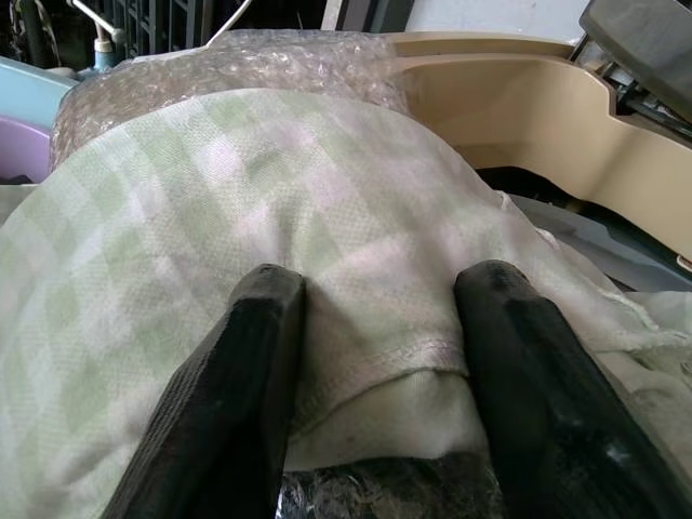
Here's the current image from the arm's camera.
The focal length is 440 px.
lens-to-surface at (180, 372) distance: 7 centimetres
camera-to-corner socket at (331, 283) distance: Corner socket not visible
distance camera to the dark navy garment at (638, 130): Not in the image
